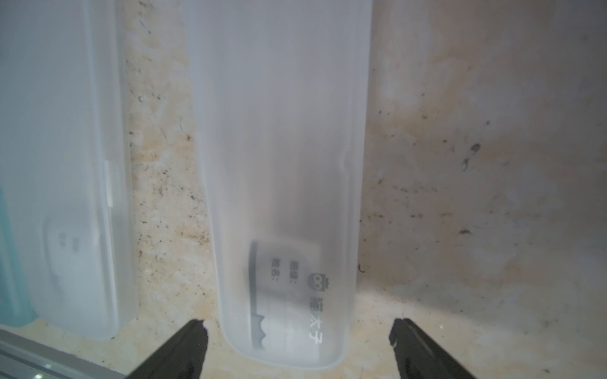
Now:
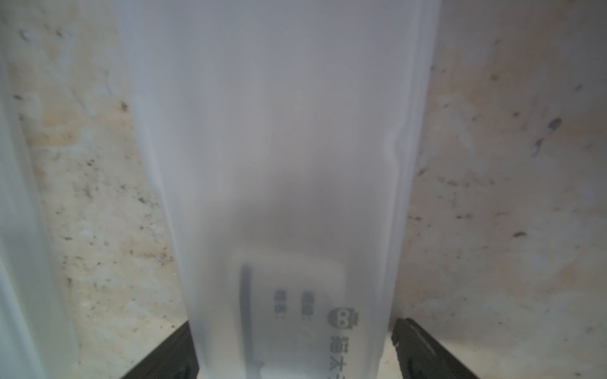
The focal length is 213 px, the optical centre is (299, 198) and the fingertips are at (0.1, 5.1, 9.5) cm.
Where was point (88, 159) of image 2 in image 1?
[164, 170]
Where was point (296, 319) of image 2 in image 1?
[286, 281]
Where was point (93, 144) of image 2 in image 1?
[168, 160]
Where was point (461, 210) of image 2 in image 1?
[413, 210]
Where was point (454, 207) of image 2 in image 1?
[408, 208]
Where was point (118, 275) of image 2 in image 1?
[171, 250]
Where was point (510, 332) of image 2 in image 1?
[471, 320]
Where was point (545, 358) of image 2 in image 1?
[510, 348]
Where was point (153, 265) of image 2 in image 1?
[195, 244]
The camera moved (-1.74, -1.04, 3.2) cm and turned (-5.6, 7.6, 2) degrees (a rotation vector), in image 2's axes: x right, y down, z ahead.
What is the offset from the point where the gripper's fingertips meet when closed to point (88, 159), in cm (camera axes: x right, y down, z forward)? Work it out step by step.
Match in image 1: (164, 170)
Lens distortion: small
With the camera's turn undone = (164, 170) rotated by (5.6, -7.6, -2) degrees = (116, 150)
Parallax in x = 116 - 88 = 28 px
Pixels from centre = 116 - 299 = -183 px
Depth = (focal length × move right - pixels from centre × move ahead) / parallax = (213 × (-1.74) - (-183) × 3.2) / 28 = (-370.62 - (-585.6)) / 28 = 214.98 / 28 = 7.7 cm
Right of the camera = (x - centre x) × depth / focal length = (88 - 299) × 7.7 / 213 = -7.6 cm
Down from the camera = (y - centre y) × depth / focal length = (159 - 198) × 7.7 / 213 = -1.4 cm
From the fingertips = (right, down, depth) - fingertips = (-7.6, -1.4, 7.7) - (0.1, 5.1, 9.5) = (-7.7, -6.5, -1.8) cm
Between the fingers? no
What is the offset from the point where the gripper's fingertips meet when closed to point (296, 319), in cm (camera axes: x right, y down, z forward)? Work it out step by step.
Match in image 1: (286, 281)
Lens distortion: small
With the camera's turn undone = (286, 281) rotated by (5.6, -7.6, -2) degrees = (261, 260)
Parallax in y = 260 - 319 = -59 px
Pixels from centre = 260 - 198 = 62 px
Depth = (focal length × move down - pixels from centre × move ahead) / parallax = (213 × (-1.04) - 62 × 3.2) / (-59) = (-221.52 - 198.4) / (-59) = -419.92 / (-59) = 7.1 cm
Right of the camera ≈ -0.1 cm
Down from the camera ≈ 3.8 cm
From the fingertips = (right, down, depth) - fingertips = (-0.1, 3.8, 7.1) - (0.1, 5.1, 9.5) = (-0.2, -1.3, -2.4) cm
Between the fingers? no
